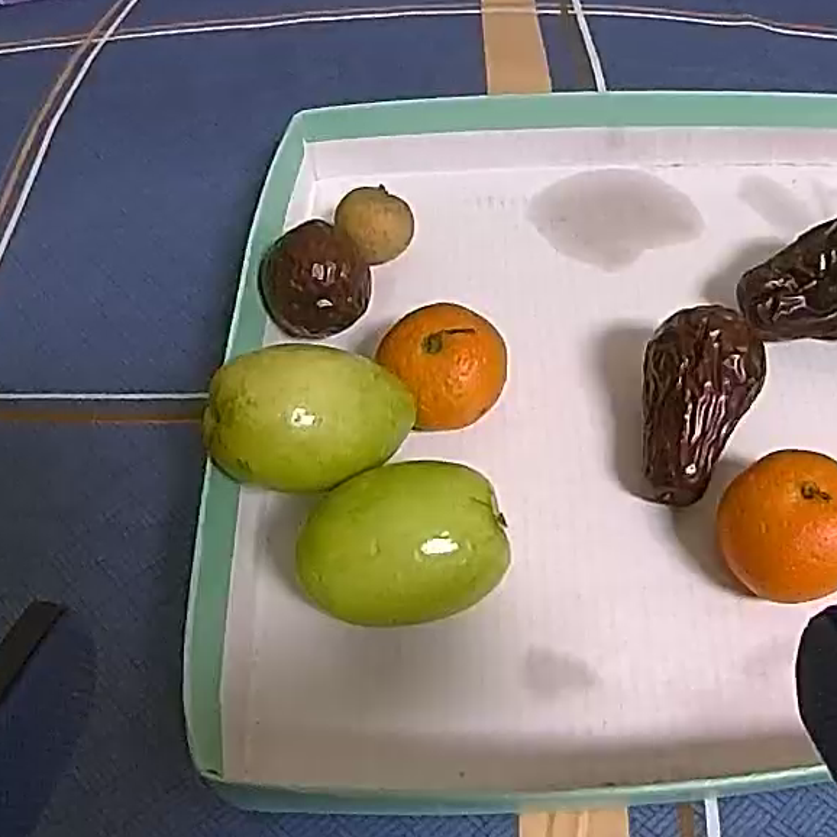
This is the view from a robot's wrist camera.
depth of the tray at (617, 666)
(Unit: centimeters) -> Depth: 20.7 cm.
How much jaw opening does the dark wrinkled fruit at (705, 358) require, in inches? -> I'd put it at 1.1 in.
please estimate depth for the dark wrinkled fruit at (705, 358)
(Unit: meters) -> Its depth is about 0.228 m.
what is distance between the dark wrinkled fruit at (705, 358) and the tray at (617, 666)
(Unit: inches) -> Roughly 3.3 in.
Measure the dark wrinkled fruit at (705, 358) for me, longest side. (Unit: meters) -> Maybe 0.050 m.
